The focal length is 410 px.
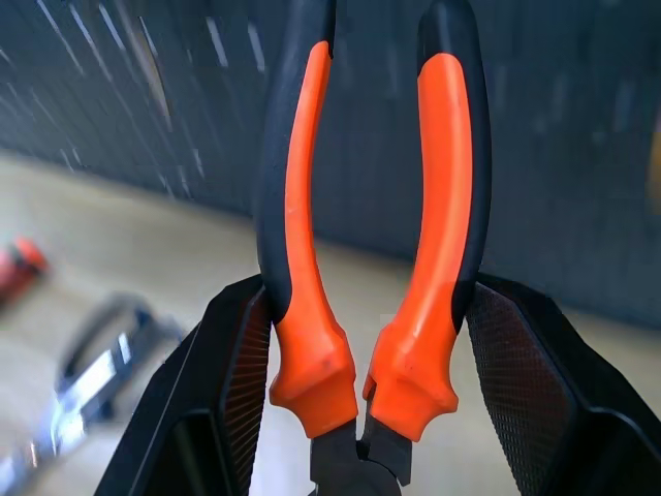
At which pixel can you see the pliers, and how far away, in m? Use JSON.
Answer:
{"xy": [301, 237], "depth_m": 0.086}

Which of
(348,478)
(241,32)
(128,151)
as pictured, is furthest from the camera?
(128,151)

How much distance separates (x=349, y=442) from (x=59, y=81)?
315mm

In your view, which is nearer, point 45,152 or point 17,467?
point 17,467

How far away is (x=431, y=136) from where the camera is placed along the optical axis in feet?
0.299

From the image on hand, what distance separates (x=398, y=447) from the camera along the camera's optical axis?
8.4cm

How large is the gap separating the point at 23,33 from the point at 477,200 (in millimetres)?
309

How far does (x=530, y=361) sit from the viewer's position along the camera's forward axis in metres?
0.069

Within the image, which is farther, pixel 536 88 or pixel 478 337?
pixel 536 88

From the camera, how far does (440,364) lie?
8.3cm

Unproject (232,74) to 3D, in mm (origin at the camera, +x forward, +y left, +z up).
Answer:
(218, 50, 93)

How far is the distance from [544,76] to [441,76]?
102 mm

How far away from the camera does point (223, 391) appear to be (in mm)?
61

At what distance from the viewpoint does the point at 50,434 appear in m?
0.260

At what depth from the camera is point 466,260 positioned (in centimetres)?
8.5

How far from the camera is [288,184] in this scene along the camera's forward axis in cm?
8.6

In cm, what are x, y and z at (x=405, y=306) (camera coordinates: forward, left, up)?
(8.9, -1.7, -1.3)
